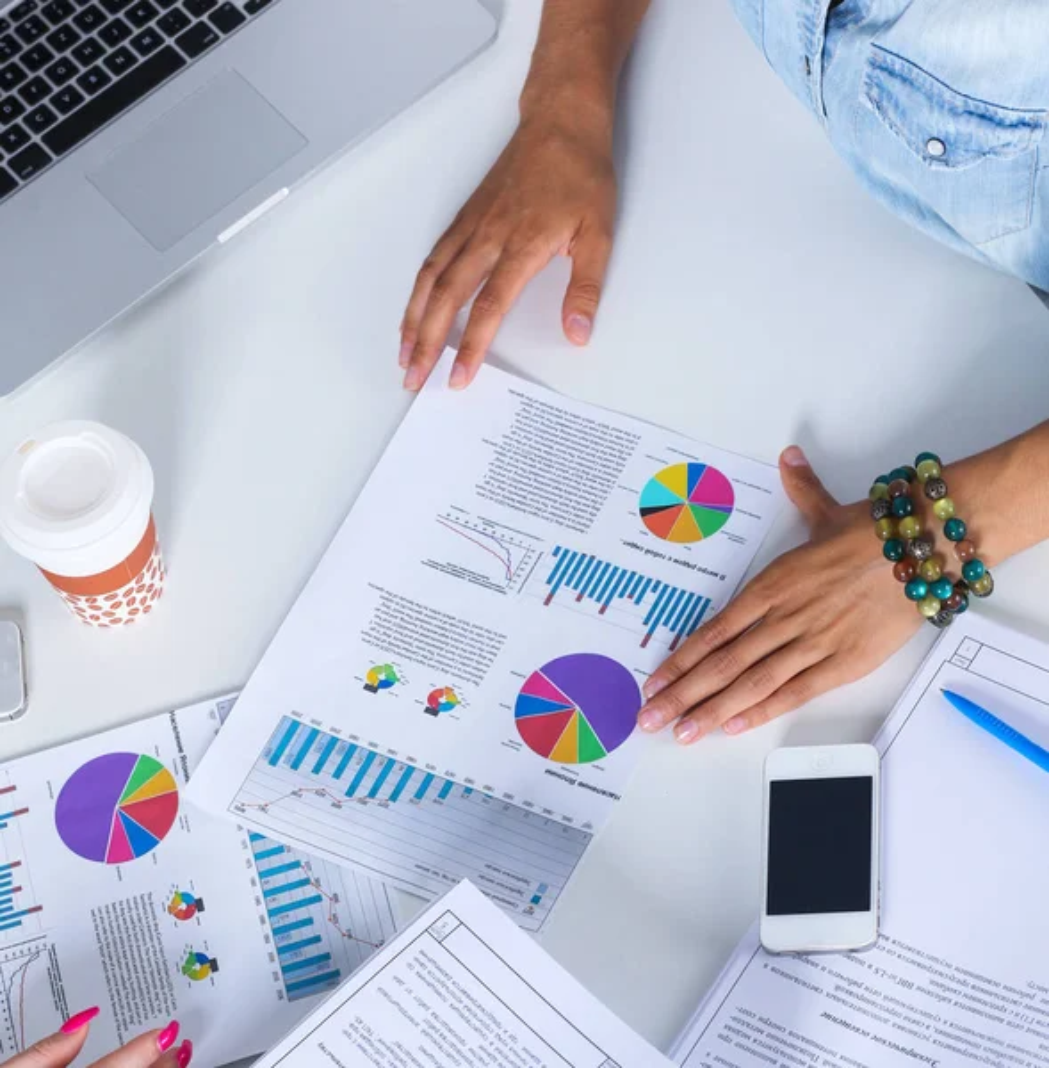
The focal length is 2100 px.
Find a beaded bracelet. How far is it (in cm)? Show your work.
Location: (921, 545)
Endpoints: (896, 469), (953, 620)
Size in the image = sqrt((953 - 896)**2 + (620 - 469)**2) = 161 px
True size ~ 8.9 cm
Distance = focal length * true size / size in the image = 2100 * 8.9 / 161 = 116.1 cm
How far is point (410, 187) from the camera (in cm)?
131.9
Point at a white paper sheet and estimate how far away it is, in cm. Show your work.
Location: (487, 639)
Endpoints: (310, 848), (663, 431)
Size in the image = sqrt((663 - 310)**2 + (848 - 431)**2) = 546 px
True size ~ 30.6 cm
Distance = focal length * true size / size in the image = 2100 * 30.6 / 546 = 117.7 cm
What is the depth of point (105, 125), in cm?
130.0
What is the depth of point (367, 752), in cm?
115.0
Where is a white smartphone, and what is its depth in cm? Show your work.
Location: (820, 849)
Endpoints: (816, 951), (825, 746)
Size in the image = sqrt((825 - 816)**2 + (951 - 746)**2) = 205 px
True size ~ 10.7 cm
Distance = focal length * true size / size in the image = 2100 * 10.7 / 205 = 109.6 cm
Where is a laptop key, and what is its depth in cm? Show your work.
Location: (114, 100)
Endpoints: (48, 146), (177, 54)
Size in the image = sqrt((177 - 48)**2 + (146 - 54)**2) = 158 px
True size ~ 9.8 cm
Distance = focal length * true size / size in the image = 2100 * 9.8 / 158 = 130.3 cm
